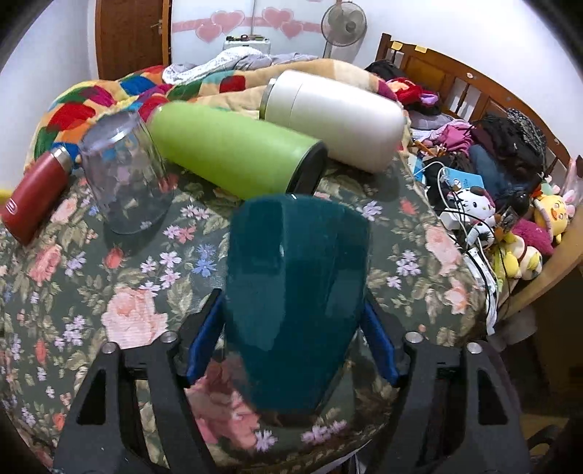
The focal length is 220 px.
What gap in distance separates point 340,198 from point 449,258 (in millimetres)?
126

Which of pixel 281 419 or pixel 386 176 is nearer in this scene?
pixel 281 419

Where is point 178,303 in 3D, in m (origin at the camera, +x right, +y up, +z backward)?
(-0.075, -0.045, -0.129)

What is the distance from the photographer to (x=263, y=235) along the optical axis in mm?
82

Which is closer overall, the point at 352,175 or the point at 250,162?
the point at 250,162

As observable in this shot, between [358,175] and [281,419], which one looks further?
[358,175]

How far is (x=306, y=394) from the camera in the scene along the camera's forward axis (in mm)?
78

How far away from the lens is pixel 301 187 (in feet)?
0.514

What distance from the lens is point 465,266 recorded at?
179 millimetres

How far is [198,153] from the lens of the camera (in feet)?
0.514

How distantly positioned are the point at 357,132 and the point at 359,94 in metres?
0.042

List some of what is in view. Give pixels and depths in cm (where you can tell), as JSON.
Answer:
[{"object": "lime-green flask", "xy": [233, 153], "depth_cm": 14.5}, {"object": "dark floral bedspread", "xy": [120, 291], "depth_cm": 12.3}, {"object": "red flask", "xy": [28, 193]}, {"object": "white flask", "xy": [335, 116], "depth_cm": 18.1}, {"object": "dark teal cup", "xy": [295, 291], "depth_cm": 7.4}, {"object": "clear glass tumbler", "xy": [123, 175]}]

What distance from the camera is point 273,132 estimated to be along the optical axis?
0.475 feet

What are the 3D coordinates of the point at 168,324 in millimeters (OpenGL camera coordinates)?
(-80, -57, -119)

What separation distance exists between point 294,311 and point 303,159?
0.302ft

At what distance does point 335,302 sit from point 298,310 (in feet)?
0.047

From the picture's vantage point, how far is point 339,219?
0.270 ft

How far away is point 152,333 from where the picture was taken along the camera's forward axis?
11.3cm
